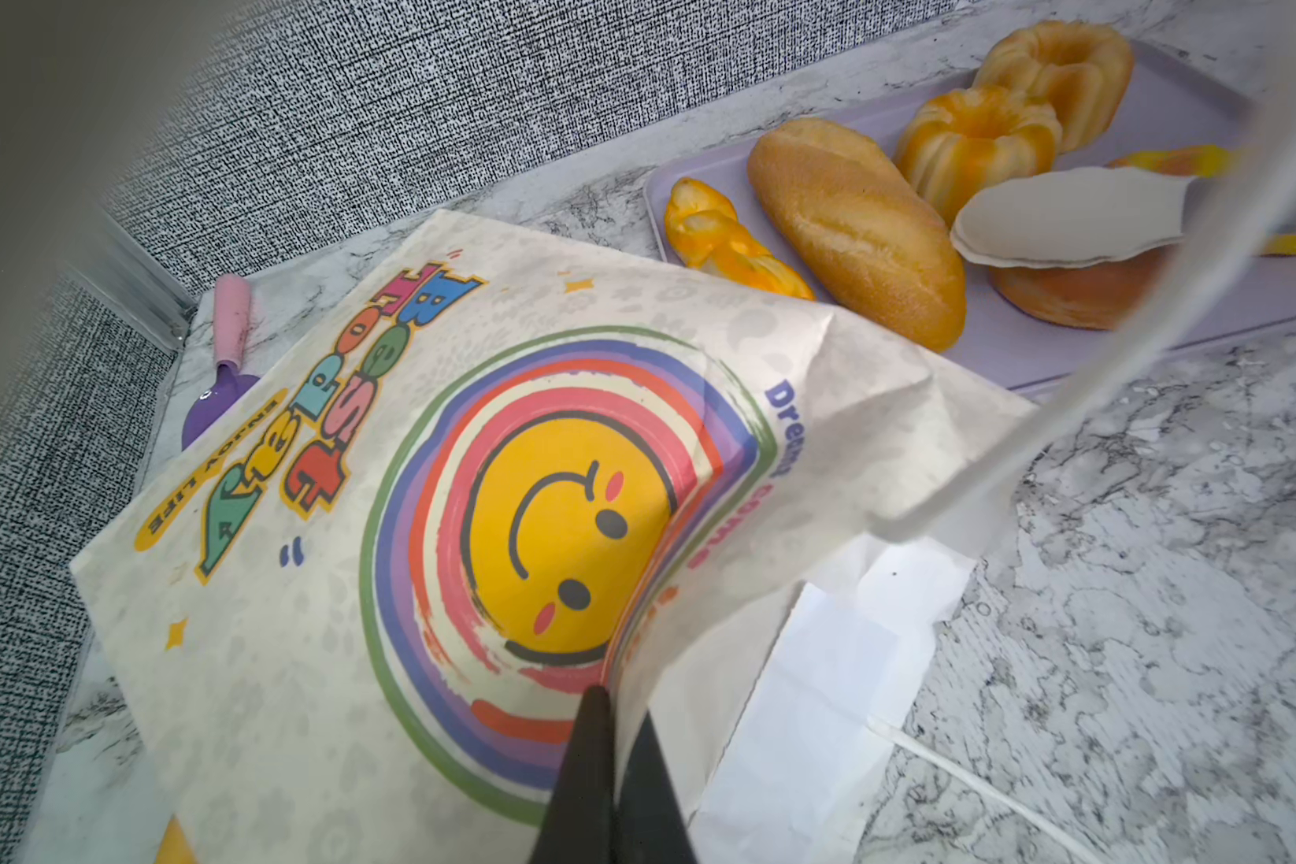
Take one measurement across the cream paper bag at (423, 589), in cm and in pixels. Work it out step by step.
Physical span ≈ 19.9 cm
Edges: (177, 811), (755, 291)
Apparent span = √((755 − 177)² + (811 − 291)²) = 777 px
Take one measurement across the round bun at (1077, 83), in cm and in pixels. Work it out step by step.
Physical span ≈ 8.4 cm
Edges: (1012, 32), (1114, 112)
Apparent span = √((1114 − 1012)² + (112 − 32)²) = 130 px
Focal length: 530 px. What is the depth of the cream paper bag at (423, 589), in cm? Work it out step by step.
Distance = focal length × physical span ÷ apparent span = 530 × 19.9 ÷ 777 = 13.6 cm
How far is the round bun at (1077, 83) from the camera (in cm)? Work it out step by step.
Distance = focal length × physical span ÷ apparent span = 530 × 8.4 ÷ 130 = 34.2 cm
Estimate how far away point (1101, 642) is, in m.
0.213
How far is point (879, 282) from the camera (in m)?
0.284
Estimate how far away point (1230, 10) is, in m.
0.409
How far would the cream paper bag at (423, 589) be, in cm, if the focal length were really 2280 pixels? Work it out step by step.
Distance = focal length × physical span ÷ apparent span = 2280 × 19.9 ÷ 777 = 58.4 cm
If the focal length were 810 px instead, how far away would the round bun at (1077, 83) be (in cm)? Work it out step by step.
Distance = focal length × physical span ÷ apparent span = 810 × 8.4 ÷ 130 = 52.3 cm
